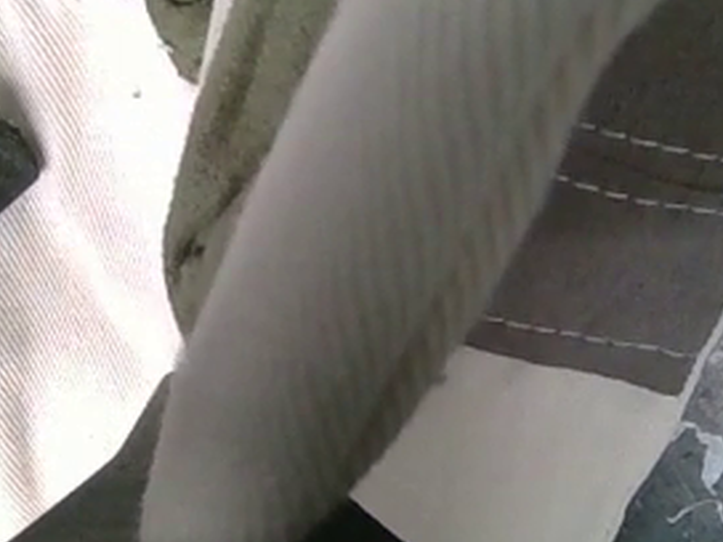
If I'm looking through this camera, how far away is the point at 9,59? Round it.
13 centimetres

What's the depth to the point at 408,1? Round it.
7 centimetres

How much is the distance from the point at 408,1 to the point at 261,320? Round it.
2 centimetres

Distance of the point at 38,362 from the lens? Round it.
16 centimetres

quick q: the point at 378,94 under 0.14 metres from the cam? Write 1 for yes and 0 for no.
1

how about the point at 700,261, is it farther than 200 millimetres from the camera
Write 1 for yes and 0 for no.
0

